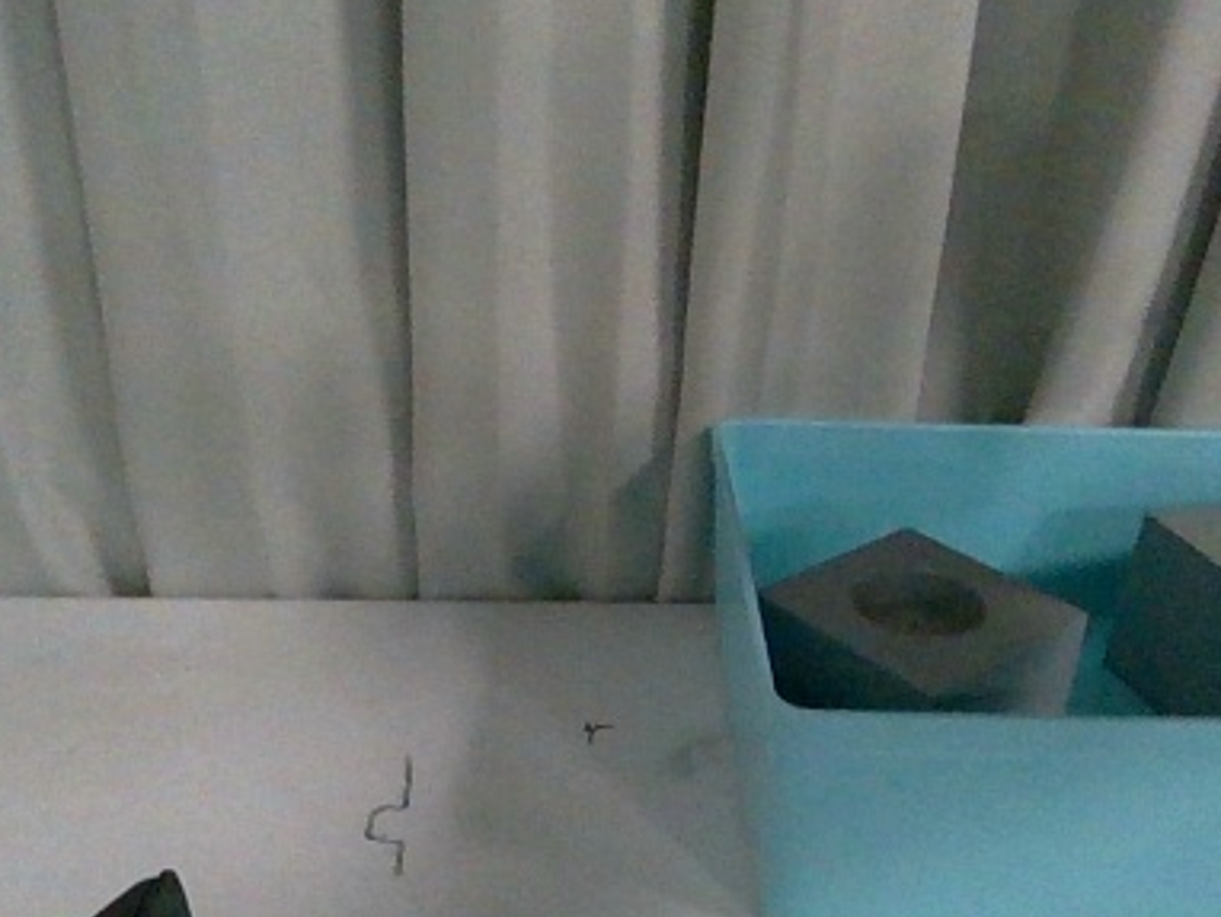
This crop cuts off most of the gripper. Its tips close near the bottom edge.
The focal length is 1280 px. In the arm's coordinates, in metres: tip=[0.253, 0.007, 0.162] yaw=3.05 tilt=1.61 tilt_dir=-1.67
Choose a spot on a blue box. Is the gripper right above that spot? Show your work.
Blue box: pixel (1104, 819)
Going straight down, the gripper lands: below the picture
Error right in the picture ~ 0.176 m
Error up in the picture ~ 0.259 m
Picture right, in the arm's axes = (cos(yaw), sin(yaw)) = (cos(3.05), sin(3.05)) = (-0.996, 0.091)
Picture up, in the arm's axes = (-sin(yaw), cos(yaw)) = (-0.091, -0.996)
Move = error right * picture right + error up * picture up = 0.176 * (-0.996, 0.091) + 0.259 * (-0.091, -0.996) = (-0.199, -0.242) m
Target = tip + move = (0.253, 0.007) + (-0.199, -0.242) = (0.054, -0.235) m
Distance to move = sqrt((-0.199)**2 + (-0.242)**2) = 0.313 m
Lined up (within 0.02 m)? 0.313 >= 0.02, so no
